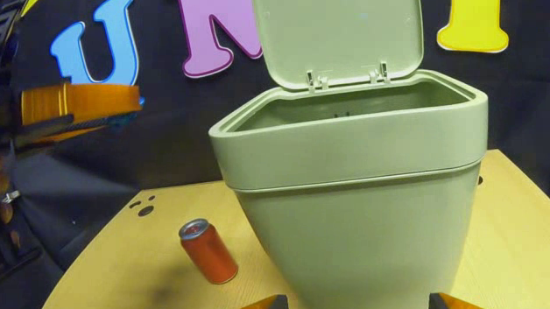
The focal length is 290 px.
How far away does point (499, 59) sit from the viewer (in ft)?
1.300

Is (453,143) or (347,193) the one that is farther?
(347,193)

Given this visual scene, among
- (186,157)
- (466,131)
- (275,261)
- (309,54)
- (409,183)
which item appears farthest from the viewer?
(186,157)

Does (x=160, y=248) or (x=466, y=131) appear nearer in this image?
(x=466, y=131)

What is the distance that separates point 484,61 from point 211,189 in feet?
2.443

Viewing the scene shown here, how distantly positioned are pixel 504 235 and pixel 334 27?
1.331 ft

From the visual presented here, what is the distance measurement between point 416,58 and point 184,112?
515 millimetres

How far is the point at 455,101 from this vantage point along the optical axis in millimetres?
186

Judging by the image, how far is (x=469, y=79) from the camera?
0.446 meters

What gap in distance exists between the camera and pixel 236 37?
503 millimetres

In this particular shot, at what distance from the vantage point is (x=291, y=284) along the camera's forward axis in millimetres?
237

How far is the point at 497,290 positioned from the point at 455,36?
0.492 metres

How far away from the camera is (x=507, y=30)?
354 mm

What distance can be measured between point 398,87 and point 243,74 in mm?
341

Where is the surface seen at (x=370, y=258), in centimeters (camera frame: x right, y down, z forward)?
(7.1, 9.1, 19.3)

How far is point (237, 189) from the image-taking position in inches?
7.52

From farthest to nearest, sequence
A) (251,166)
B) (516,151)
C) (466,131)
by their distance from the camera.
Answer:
1. (516,151)
2. (251,166)
3. (466,131)

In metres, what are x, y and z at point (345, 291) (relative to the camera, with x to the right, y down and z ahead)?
(0.058, 0.140, 0.220)

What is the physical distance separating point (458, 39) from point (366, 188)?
457mm

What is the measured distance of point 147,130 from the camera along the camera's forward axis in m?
0.689

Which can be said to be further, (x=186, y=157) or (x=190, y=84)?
(x=186, y=157)

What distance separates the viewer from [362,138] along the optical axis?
0.490 ft

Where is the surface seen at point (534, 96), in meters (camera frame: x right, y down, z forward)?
(0.546, -0.171, 0.407)
